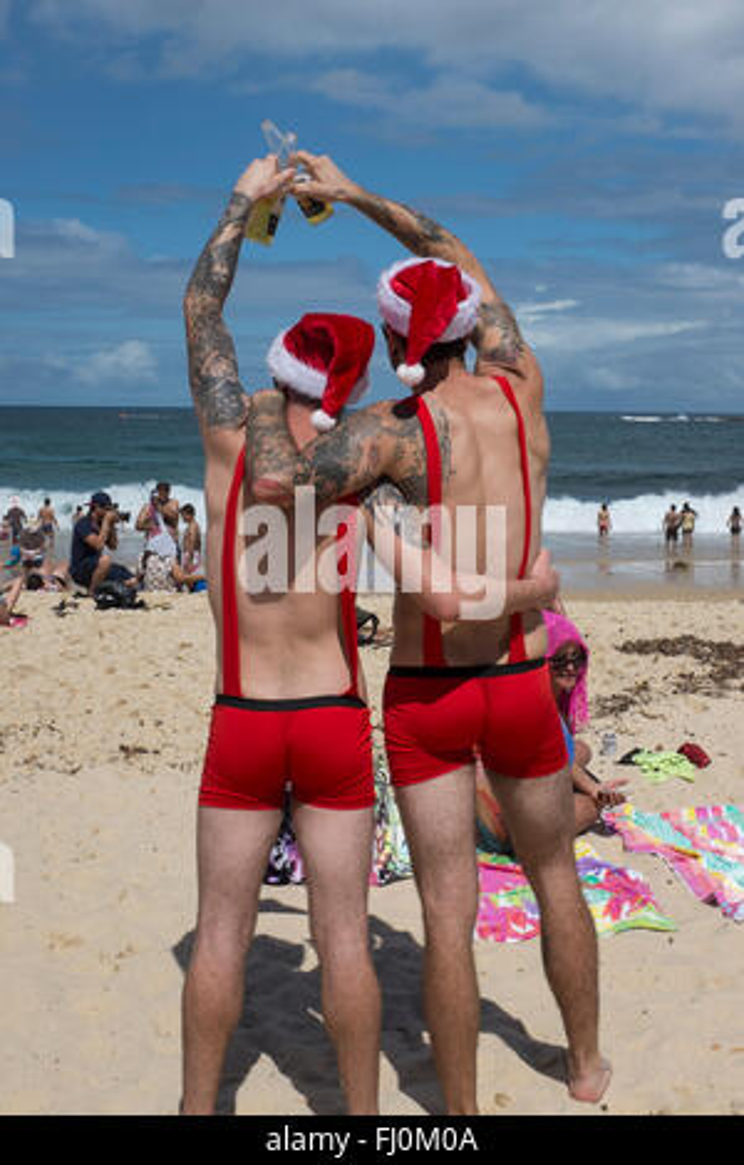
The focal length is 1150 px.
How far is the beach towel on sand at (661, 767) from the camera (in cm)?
655.3
